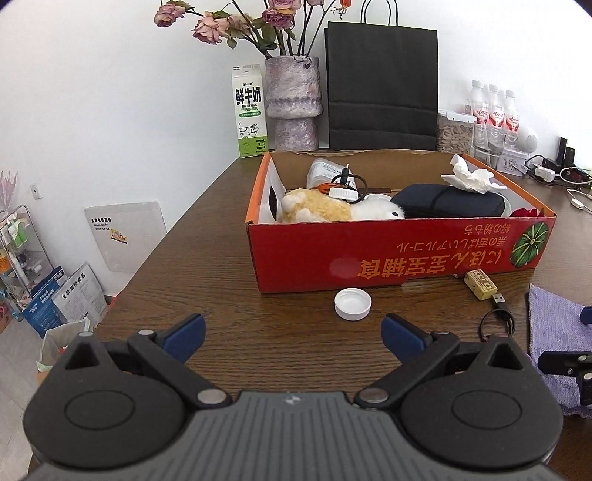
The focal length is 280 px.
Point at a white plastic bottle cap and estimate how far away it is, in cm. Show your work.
Position in the image: (352, 303)
Endpoints: (334, 304), (371, 304)
Size in the image = 371 - 334 = 37 px
Physical size ~ 3.1 cm
Distance from the camera = focal length * physical size / size in the image = 280 * 3.1 / 37 = 23.5 cm
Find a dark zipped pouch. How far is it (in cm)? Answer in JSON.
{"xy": [447, 201], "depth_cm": 26.6}
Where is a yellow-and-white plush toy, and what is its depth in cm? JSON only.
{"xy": [326, 211], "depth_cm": 24.9}
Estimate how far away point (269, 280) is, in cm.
23.5
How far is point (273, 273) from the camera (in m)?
0.231
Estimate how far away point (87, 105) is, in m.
0.683
